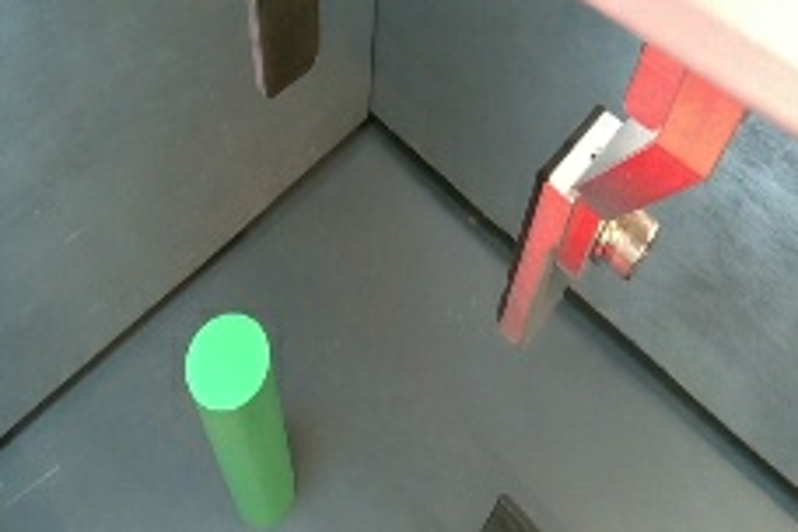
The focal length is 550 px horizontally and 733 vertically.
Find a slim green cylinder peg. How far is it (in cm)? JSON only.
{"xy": [229, 372], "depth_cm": 20.8}
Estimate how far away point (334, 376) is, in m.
0.321
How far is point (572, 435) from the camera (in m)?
0.303
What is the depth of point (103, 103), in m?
0.315
